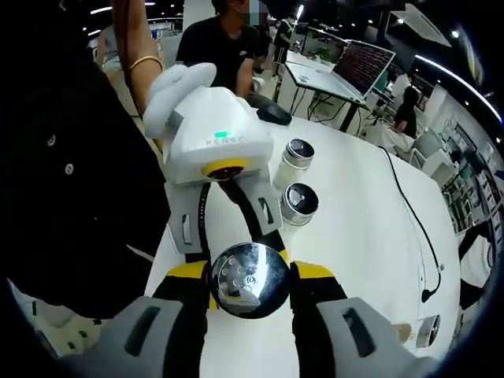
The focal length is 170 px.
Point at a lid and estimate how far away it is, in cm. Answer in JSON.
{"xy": [302, 198], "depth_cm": 17.9}
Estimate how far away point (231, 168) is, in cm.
9.1
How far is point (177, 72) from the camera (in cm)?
6.8
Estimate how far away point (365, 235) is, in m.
0.258
